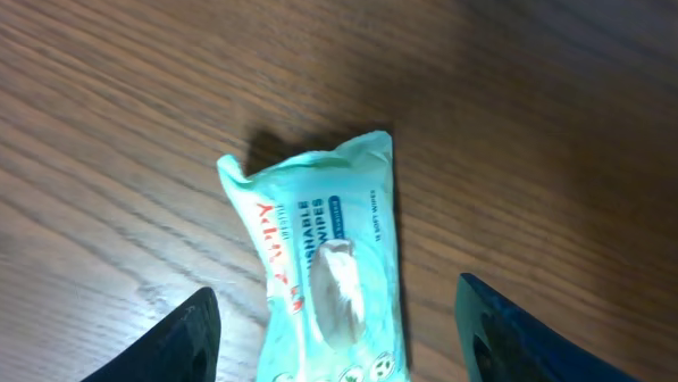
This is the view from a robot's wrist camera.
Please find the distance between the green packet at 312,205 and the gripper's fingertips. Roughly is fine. 2 in
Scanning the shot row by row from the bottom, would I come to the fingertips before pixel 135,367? no
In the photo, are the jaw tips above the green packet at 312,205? no
